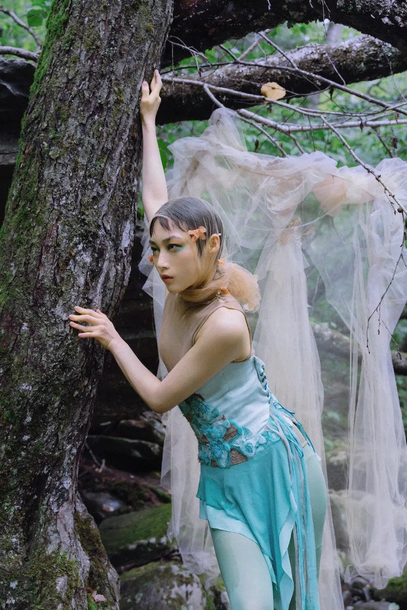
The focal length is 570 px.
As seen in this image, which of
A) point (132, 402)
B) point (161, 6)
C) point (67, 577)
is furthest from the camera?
point (132, 402)

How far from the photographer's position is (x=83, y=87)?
2341 mm

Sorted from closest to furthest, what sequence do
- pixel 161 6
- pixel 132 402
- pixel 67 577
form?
1. pixel 67 577
2. pixel 161 6
3. pixel 132 402

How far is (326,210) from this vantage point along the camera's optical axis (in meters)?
2.93

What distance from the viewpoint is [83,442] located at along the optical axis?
7.89 ft

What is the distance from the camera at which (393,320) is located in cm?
283

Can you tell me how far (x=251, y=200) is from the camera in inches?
115

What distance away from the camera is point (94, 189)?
2.31m

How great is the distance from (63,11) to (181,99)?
110cm

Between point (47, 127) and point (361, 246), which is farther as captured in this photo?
point (361, 246)

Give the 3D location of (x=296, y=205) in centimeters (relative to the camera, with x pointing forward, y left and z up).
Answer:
(290, -47, 50)

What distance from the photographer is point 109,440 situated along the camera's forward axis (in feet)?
16.8

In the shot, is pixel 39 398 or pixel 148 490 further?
pixel 148 490

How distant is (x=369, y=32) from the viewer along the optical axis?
2867 mm

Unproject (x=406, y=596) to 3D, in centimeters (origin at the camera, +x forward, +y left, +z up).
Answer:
(404, -145, -208)

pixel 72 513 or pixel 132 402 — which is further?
pixel 132 402

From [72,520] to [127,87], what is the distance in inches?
72.3

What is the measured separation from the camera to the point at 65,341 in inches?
86.3

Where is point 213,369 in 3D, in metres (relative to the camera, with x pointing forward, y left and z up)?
(2.05, -0.04, -0.23)

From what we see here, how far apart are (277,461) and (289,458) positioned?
0.20ft

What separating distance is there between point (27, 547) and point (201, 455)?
76 centimetres

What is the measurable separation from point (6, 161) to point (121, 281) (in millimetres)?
1259

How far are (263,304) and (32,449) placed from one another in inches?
52.3
